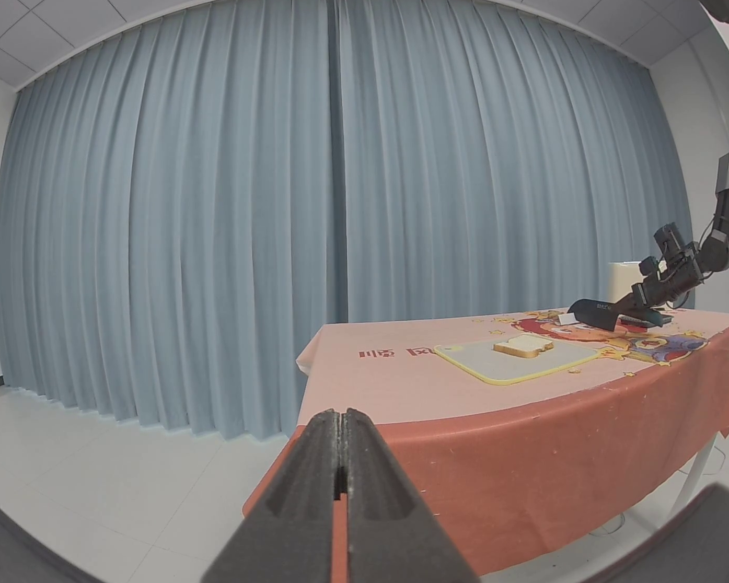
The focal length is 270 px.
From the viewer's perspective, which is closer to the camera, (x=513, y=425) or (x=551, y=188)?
(x=513, y=425)

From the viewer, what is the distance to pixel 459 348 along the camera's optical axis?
51.7 cm

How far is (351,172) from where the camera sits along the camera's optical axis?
118.8 cm

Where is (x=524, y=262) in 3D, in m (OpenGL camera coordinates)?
(0.839, 0.142, -1.320)

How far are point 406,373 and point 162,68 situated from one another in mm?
2000

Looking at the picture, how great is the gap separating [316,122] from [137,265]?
46.81 inches

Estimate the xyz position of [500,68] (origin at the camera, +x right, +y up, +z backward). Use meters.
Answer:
(0.839, 1.279, -1.217)

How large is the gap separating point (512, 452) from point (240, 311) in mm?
1239

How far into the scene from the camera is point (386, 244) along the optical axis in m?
1.25

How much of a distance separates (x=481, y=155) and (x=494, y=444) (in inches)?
55.69

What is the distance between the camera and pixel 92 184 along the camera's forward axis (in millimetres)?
1021

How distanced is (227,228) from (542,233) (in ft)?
5.39

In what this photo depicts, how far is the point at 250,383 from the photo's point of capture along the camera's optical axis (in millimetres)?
1245

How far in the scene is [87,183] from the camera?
101.4 cm

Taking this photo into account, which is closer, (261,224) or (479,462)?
(479,462)

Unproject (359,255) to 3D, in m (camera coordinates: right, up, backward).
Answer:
(-0.020, 0.163, -1.236)

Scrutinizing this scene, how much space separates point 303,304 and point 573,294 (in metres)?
1.50

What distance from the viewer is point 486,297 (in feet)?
4.32

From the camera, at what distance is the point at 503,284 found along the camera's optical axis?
1304mm

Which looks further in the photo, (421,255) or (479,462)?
(421,255)

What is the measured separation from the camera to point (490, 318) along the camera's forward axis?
83.9cm
